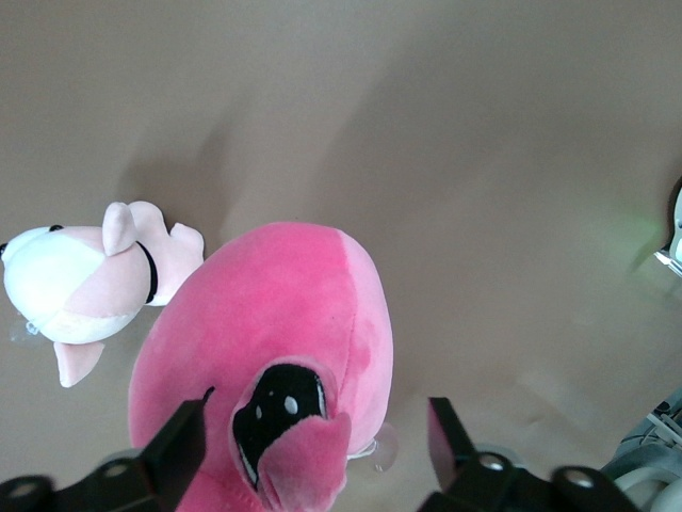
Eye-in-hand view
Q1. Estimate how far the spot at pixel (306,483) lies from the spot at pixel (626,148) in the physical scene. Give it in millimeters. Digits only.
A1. 545

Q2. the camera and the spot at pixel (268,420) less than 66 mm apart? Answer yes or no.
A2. no

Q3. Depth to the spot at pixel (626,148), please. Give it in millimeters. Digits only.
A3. 494

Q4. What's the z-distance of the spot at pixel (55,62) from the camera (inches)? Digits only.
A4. 16.4

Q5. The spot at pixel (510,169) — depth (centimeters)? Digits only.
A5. 49.1

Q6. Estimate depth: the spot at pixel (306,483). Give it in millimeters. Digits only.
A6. 133

